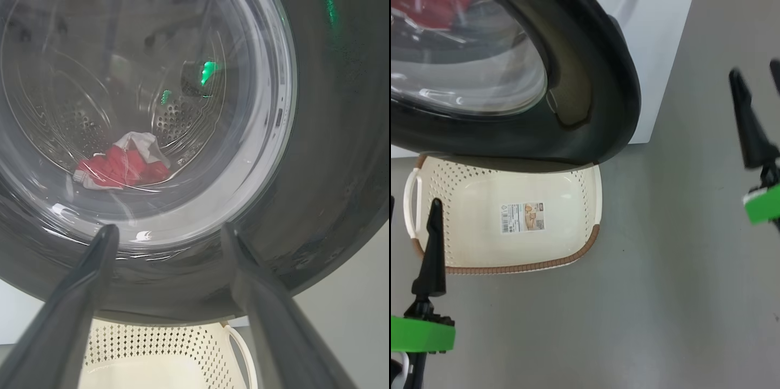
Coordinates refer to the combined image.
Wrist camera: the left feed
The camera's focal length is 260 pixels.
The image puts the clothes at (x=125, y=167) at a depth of sixteen inches.
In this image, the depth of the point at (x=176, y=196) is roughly fifteen inches.
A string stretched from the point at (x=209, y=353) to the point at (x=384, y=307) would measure twenty-three inches.
